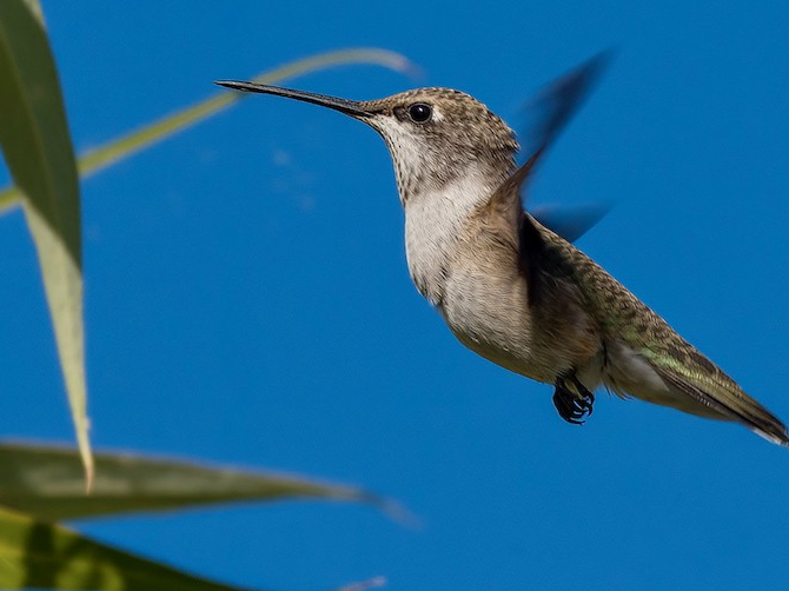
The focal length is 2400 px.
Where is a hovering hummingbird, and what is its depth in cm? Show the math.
Pixel: (526, 259)
Opposite edges: (267, 85), (786, 445)
Size in the image = sqrt((786 - 267)**2 + (445 - 85)**2) = 632 px
Actual size ~ 8.4 cm
Depth = focal length * actual size / size in the image = 2400 * 8.4 / 632 = 31.9 cm
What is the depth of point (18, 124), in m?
0.288
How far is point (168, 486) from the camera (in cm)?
35.6
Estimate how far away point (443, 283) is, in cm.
29.9
